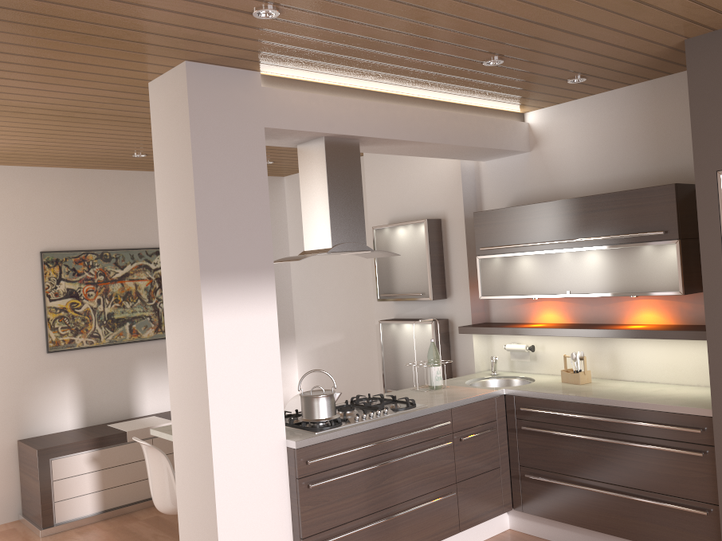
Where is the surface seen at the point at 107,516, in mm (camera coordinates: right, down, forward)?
(-1878, 1821, 5212)

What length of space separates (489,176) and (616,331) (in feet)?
5.07

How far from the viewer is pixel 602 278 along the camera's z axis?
4137mm

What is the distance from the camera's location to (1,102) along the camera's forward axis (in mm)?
3634

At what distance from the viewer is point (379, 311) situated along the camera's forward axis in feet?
19.2

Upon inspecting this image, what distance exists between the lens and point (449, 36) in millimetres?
3110

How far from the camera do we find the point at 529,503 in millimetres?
4309

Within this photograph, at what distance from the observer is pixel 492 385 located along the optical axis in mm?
4892

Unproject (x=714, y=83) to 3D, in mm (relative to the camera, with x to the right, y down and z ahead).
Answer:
(1656, -878, 3329)

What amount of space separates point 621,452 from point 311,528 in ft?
5.64

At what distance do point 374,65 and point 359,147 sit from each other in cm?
57

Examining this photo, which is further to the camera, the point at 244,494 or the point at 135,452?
the point at 135,452

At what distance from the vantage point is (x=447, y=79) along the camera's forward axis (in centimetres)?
383

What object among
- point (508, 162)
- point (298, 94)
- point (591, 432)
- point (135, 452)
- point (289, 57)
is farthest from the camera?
point (135, 452)

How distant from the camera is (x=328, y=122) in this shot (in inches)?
146

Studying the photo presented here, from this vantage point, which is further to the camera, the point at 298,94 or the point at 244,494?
the point at 298,94

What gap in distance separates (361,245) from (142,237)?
289 cm

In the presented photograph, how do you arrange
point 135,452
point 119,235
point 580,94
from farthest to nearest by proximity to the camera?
1. point 119,235
2. point 135,452
3. point 580,94

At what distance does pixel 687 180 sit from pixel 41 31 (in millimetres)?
3390

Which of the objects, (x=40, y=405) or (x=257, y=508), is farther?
(x=40, y=405)

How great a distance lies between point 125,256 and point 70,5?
3707mm

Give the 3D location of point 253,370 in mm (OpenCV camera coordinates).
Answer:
(-507, 471, 3335)

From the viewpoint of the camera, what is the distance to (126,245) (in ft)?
19.6
